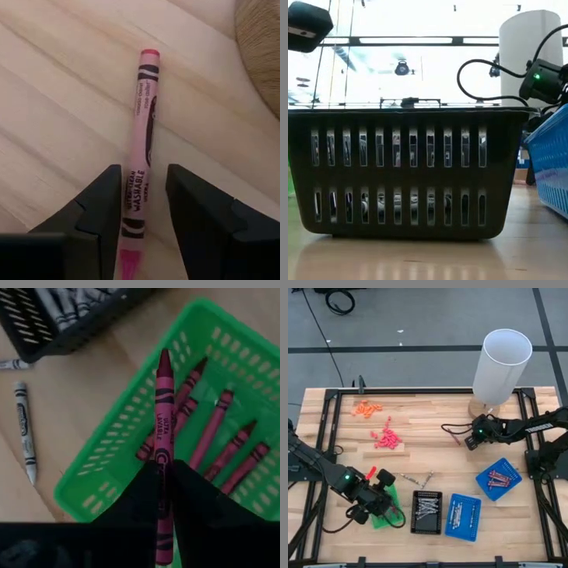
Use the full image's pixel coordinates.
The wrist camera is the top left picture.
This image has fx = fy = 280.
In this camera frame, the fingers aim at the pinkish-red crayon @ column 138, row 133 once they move up.
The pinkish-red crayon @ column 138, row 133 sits 4 in from the camera.
